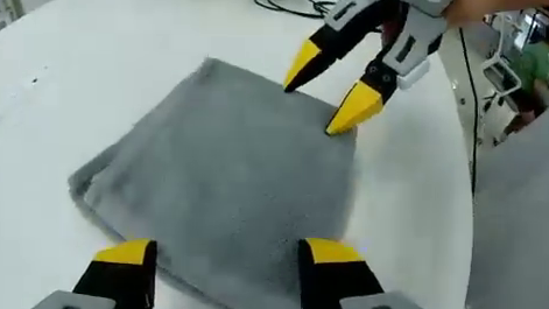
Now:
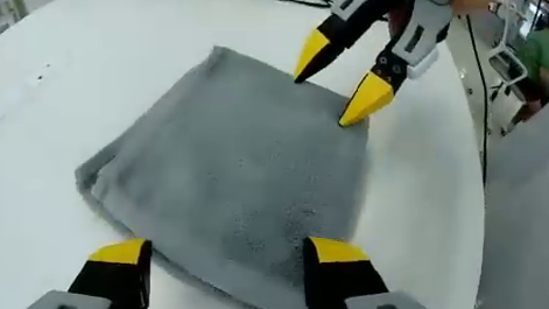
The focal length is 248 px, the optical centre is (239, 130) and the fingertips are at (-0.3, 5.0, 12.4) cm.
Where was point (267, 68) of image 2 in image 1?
[258, 78]
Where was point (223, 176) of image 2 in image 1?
[216, 182]
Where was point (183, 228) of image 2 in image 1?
[178, 232]
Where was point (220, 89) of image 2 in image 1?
[215, 97]
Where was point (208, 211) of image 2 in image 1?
[202, 216]
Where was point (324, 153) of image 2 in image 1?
[313, 160]
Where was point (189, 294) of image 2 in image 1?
[183, 301]
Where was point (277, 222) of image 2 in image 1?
[270, 226]
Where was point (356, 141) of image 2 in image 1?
[343, 150]
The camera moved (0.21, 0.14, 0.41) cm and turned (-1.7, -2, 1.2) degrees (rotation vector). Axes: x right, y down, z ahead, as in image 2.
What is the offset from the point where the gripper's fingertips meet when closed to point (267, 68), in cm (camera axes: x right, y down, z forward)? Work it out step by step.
Match in image 1: (258, 78)
Lens distortion: small
Without the rotation = (258, 78) rotated by (1.7, 2, -1.2) degrees = (266, 70)
Shift in y = 70 - 68 = 2 px, too small to triangulate
Estimated depth ≈ 22.3 cm
Right of the camera = (x - centre x) * depth / focal length = (267 - 239) * 22.3 / 248 = 2.5 cm
Down from the camera = (y - centre y) * depth / focal length = (68 - 130) * 22.3 / 248 = -5.6 cm
From the fingertips = (right, down, depth) - fingertips = (2.5, -5.6, 22.3) - (-0.3, 5.0, 12.4) = (2.8, -10.6, 9.9) cm
If I closed now, would that point be between the fingertips? no
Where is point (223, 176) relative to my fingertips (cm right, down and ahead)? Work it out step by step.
Match in image 1: (216, 182)
Lens distortion: small
Without the rotation = (216, 182) rotated by (1.7, 2, -1.2) degrees = (226, 175)
Shift in x = 226 - 223 = 3 px, too small to triangulate
Estimated depth ≈ 15.6 cm
Right of the camera = (x - centre x) * depth / focal length = (223 - 239) * 15.6 / 248 = -1.0 cm
Down from the camera = (y - centre y) * depth / focal length = (176 - 130) * 15.6 / 248 = 2.9 cm
From the fingertips = (right, down, depth) - fingertips = (-1.0, 2.9, 15.6) - (-0.3, 5.0, 12.4) = (-0.7, -2.1, 3.2) cm
If I closed now, would that point be between the fingertips? no
